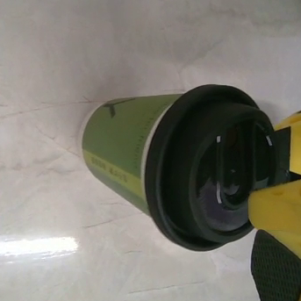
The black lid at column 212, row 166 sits 79 millimetres from the gripper's fingertips.
